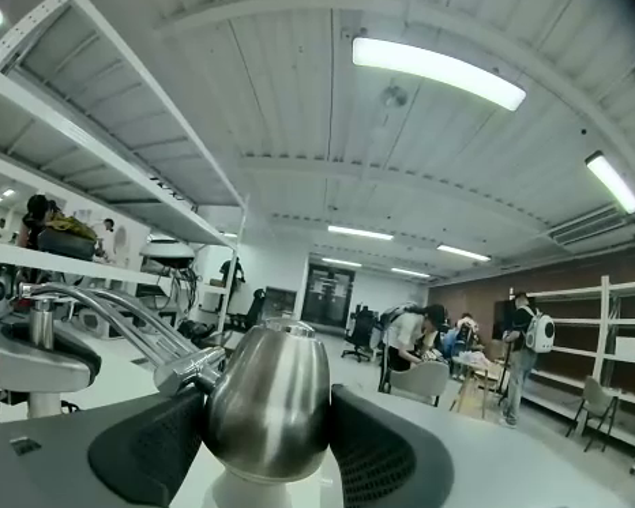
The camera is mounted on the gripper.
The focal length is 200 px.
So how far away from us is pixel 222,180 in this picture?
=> about 144 cm
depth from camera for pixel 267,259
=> about 482 cm
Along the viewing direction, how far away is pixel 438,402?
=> about 135 cm
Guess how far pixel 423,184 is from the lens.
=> about 262 cm
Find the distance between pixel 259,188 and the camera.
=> about 348 cm
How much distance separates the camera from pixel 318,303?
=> about 502 cm
